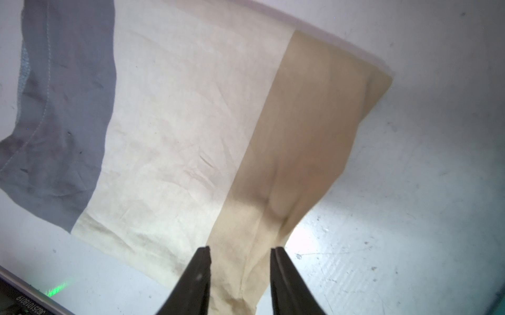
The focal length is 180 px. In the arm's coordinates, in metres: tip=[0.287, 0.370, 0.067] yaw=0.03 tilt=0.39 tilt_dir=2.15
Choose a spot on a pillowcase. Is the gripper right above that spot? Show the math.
Pillowcase: at (191, 122)
Spot straight below the gripper: (261, 213)
Gap right in the image ≈ -0.058 m
Gap up in the image ≈ 0.070 m
Image right, in the arm's axes = (cos(yaw), sin(yaw)) = (cos(0.03), sin(0.03)) = (1.000, 0.030)
Image up, in the arm's axes = (-sin(yaw), cos(yaw)) = (-0.030, 1.000)
Move = gap right × image right + gap up × image up = -0.058 × (1.000, 0.030) + 0.070 × (-0.030, 1.000) = (-0.060, 0.068) m
Target = tip + move = (0.287, 0.370) + (-0.060, 0.068) = (0.227, 0.438) m
Distance to move = √((-0.060)² + 0.068²) = 0.091 m
Lined up (within 0.02 m)? 0.091 ≥ 0.02, so no
